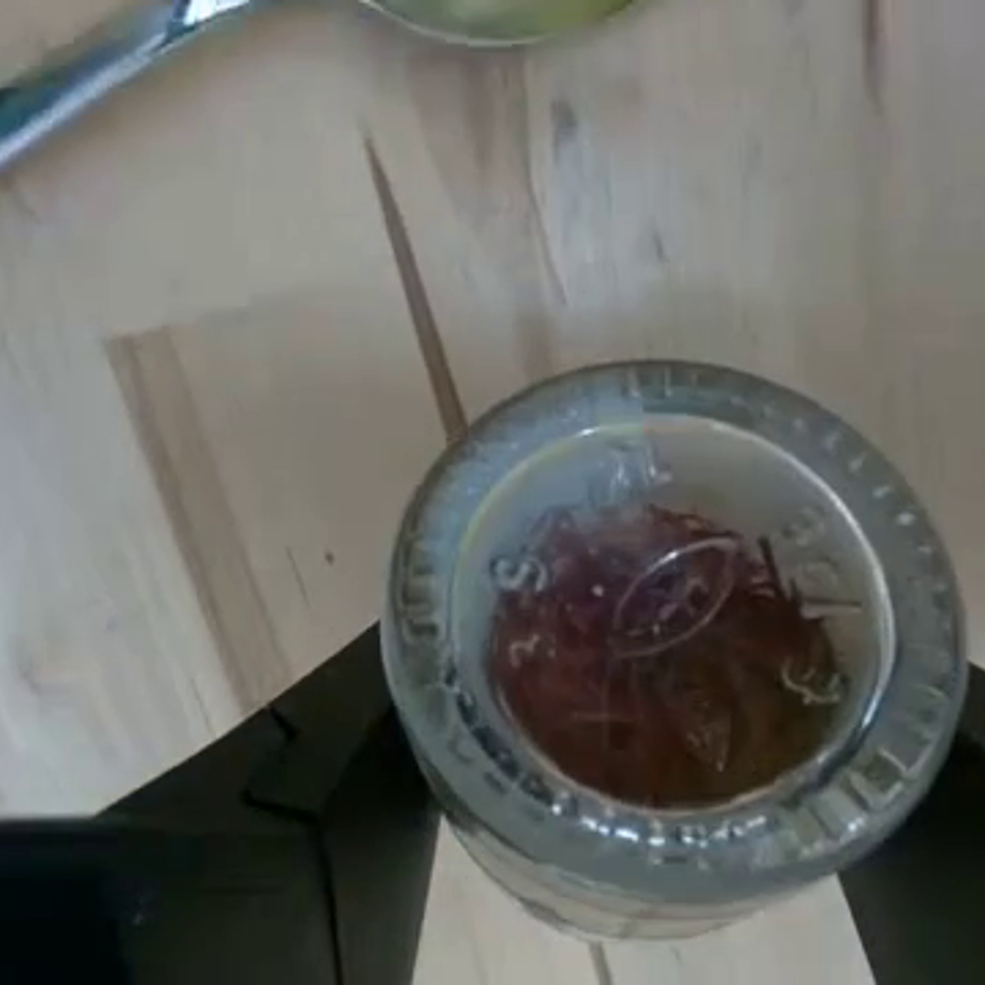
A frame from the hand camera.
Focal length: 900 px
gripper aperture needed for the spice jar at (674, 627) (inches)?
1.7 inches.
